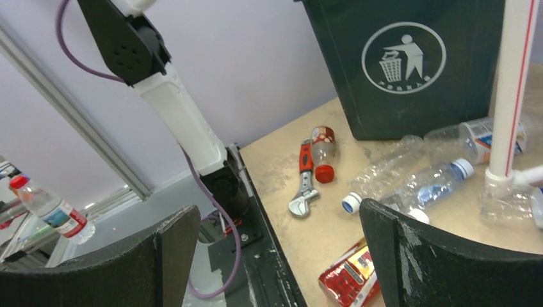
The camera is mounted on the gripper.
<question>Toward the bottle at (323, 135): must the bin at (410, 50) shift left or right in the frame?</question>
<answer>Left</answer>
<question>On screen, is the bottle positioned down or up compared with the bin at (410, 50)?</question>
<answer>Down</answer>
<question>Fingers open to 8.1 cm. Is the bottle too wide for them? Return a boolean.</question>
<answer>False</answer>
